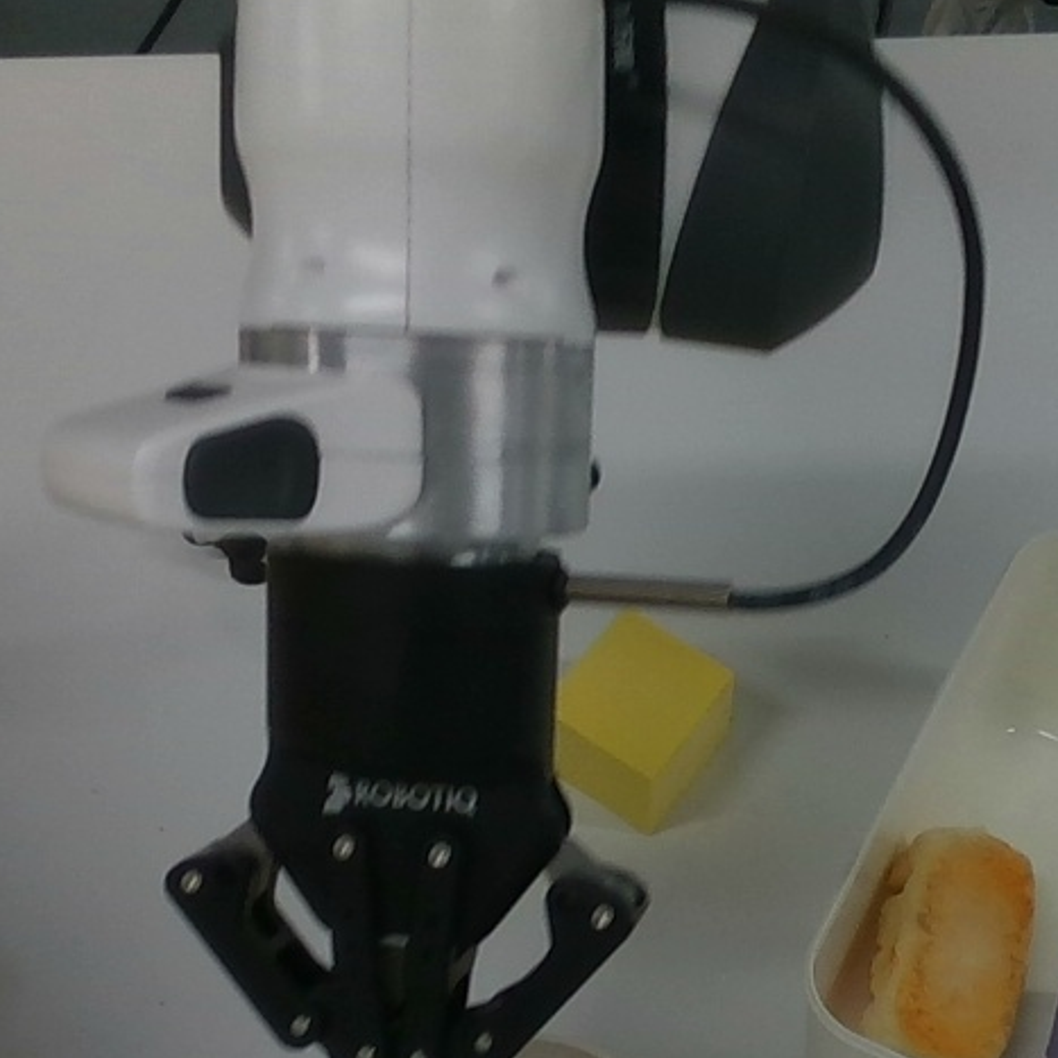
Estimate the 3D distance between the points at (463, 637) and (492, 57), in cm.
13.2
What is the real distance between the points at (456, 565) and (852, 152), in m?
0.156
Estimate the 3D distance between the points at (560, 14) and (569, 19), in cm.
0.4
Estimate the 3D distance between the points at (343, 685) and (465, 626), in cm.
3.3
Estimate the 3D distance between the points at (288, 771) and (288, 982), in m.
0.056
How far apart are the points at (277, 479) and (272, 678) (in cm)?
6.8
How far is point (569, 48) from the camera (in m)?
0.467
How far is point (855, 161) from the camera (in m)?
0.550
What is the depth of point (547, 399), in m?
0.480
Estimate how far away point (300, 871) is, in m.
0.526
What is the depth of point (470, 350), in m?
0.465
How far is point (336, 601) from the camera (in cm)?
48.4
